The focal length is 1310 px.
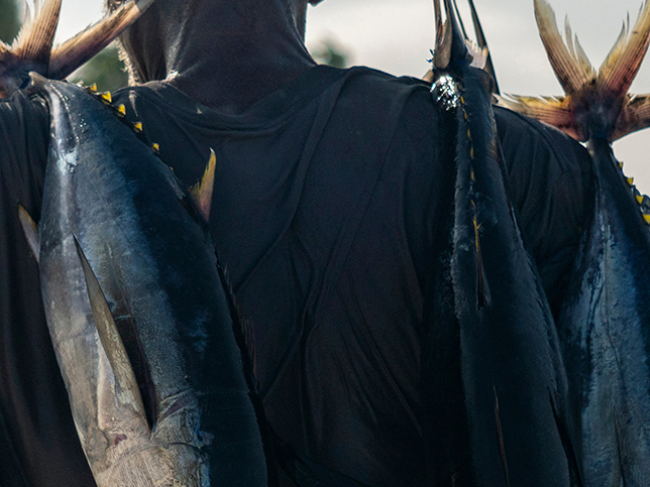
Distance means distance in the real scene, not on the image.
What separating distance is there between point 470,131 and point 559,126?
0.41 meters

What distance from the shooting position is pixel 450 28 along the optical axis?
2051mm

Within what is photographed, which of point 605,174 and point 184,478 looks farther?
point 605,174

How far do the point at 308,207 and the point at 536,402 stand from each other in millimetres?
393

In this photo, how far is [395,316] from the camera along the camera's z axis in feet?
5.95

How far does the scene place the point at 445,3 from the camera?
2064 millimetres

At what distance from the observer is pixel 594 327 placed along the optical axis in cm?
195

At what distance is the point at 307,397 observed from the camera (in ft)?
5.75

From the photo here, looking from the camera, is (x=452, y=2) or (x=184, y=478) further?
(x=452, y=2)

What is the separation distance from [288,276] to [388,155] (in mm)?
232

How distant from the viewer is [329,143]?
1816 mm

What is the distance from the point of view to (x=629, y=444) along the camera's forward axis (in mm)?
1887

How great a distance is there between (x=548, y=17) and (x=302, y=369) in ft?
2.51

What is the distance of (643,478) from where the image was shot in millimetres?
1863

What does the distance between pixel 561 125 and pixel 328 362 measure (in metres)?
0.69

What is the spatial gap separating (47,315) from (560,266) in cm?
79

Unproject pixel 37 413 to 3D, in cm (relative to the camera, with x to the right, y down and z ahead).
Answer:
(-38, 23, 171)

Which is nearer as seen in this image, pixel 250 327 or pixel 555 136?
pixel 250 327

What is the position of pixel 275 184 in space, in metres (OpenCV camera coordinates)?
(-0.07, -0.08, 1.78)

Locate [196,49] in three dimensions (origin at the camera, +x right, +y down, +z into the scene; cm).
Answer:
(-19, -29, 194)

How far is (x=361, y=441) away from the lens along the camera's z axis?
1756 mm
